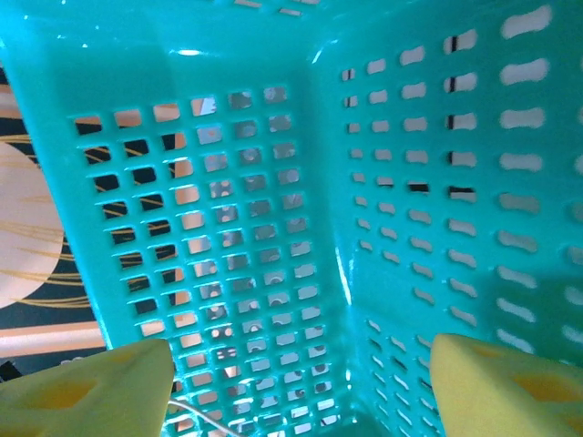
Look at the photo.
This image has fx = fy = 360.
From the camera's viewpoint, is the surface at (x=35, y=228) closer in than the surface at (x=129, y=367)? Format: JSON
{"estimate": false}
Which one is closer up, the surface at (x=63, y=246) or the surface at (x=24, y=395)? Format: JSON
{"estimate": "surface at (x=24, y=395)"}
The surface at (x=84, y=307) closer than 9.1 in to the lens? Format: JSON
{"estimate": false}
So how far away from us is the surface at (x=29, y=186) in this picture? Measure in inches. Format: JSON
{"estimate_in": 20.4}
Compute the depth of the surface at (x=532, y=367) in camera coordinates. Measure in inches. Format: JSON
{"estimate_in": 2.8}
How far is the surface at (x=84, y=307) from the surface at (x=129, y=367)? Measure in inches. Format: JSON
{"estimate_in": 22.6}
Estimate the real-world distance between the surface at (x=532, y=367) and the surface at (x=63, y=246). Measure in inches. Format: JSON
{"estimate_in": 24.2}
